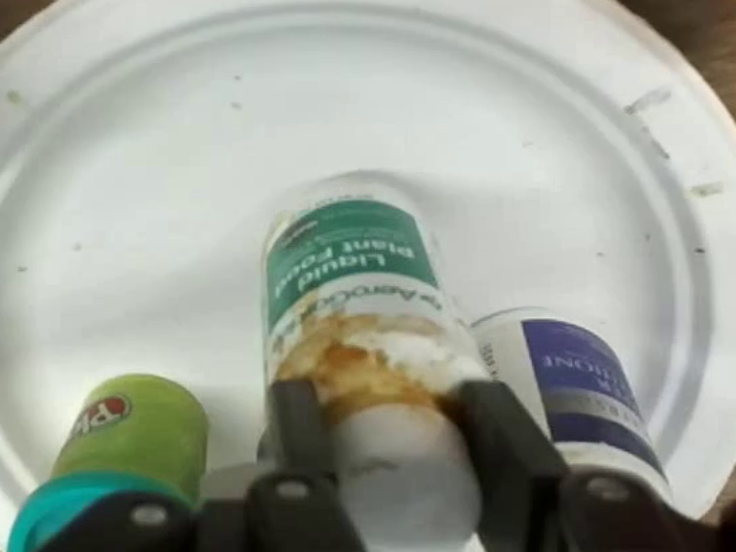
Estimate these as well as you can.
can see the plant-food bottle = Yes
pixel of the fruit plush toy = Can't see any fruit plush toy
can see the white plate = Yes
